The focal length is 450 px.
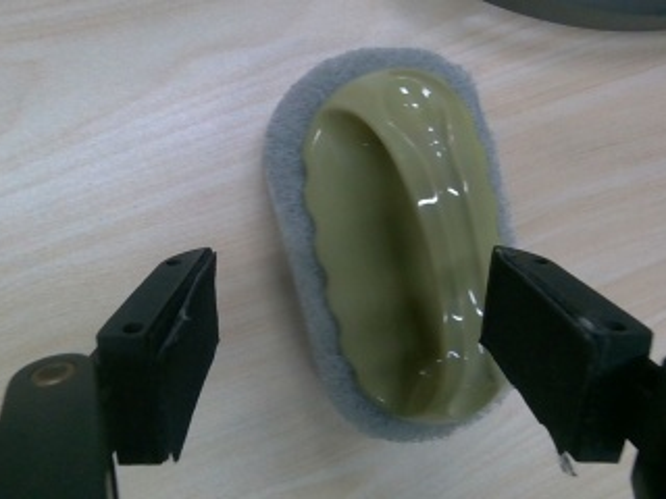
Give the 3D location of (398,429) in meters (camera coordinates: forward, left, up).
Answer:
(0.158, -0.023, -0.063)

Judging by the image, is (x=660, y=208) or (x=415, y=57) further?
(x=660, y=208)

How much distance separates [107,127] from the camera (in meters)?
0.149

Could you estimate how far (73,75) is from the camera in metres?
0.145

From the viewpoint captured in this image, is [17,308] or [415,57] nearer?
[17,308]

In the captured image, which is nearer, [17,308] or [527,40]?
[17,308]

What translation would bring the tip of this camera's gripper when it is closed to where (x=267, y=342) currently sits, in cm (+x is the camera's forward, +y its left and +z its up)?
(5.7, 2.8, -2.8)

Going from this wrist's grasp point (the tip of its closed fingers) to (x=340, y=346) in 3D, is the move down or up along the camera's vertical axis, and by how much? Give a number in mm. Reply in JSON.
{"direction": "down", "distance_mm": 25}

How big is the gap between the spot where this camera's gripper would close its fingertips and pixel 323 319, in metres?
0.042

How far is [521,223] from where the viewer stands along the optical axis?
19.0 cm

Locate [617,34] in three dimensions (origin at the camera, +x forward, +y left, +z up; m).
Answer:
(0.192, -0.117, 0.089)

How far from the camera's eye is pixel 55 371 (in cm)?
6.4

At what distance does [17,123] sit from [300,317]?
0.118 m

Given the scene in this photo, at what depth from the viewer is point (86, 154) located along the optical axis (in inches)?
5.85

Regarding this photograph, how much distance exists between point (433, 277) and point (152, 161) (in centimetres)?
10.2

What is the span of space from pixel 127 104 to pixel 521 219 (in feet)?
0.515

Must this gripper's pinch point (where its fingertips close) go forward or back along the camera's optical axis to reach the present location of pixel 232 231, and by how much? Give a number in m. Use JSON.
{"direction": "forward", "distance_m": 0.049}

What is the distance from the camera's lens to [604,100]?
0.194 meters

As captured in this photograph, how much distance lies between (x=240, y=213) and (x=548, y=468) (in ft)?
0.581

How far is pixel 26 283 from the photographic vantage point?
0.148 metres

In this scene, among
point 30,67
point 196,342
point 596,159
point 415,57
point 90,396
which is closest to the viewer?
point 90,396

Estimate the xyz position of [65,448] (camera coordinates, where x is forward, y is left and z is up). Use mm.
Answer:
(51, 32, -24)

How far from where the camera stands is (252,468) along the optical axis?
0.175m

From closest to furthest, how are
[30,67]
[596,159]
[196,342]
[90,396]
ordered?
[90,396], [196,342], [30,67], [596,159]

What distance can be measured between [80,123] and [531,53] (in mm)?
172

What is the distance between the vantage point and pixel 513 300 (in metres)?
0.092

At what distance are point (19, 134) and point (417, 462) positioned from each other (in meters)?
0.195
